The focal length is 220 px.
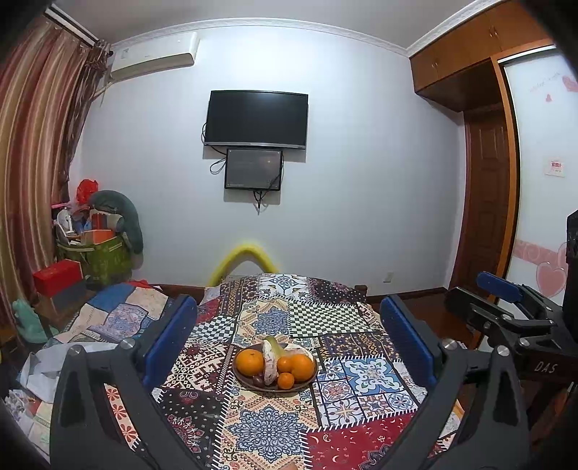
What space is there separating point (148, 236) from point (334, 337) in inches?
62.93

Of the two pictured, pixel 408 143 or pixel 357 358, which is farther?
pixel 408 143

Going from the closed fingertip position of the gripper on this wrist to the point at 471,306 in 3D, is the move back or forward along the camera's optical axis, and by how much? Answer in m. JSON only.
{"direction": "back", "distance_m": 0.034}

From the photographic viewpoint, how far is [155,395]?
30.1 cm

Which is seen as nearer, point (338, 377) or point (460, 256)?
point (338, 377)

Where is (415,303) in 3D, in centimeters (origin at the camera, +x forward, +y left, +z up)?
(189.3, -125.8, -70.2)

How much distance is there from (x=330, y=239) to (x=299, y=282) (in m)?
0.903

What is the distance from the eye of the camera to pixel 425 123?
164.6cm

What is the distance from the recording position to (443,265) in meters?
1.979

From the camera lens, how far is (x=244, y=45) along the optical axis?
1.323 meters

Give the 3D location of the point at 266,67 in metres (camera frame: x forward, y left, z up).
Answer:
(1.395, 0.183, 1.315)

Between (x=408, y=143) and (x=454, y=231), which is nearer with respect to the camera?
(x=408, y=143)

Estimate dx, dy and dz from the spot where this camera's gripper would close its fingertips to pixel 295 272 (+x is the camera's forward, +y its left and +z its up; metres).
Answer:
(1.618, -0.043, -0.275)

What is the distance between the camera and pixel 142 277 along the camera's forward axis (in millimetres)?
1577

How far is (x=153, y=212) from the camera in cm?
149.8

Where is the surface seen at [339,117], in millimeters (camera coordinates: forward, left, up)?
(1550, -388, 907)

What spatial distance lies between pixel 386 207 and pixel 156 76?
7.508 ft

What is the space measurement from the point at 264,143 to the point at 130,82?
1441 millimetres

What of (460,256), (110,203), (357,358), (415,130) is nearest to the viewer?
(357,358)

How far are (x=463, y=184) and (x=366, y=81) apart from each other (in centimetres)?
142.3

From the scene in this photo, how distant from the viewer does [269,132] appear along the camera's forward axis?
1.447 metres

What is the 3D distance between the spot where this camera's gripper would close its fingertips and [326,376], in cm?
41.4

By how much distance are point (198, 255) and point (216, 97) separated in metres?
1.206

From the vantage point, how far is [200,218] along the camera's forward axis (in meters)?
1.568

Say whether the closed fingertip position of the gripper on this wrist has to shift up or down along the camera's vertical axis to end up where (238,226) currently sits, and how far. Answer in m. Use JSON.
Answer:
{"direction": "up", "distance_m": 0.088}

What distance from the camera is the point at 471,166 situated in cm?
160.4

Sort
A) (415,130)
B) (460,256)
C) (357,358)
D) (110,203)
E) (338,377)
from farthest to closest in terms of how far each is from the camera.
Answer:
(460,256)
(415,130)
(110,203)
(357,358)
(338,377)
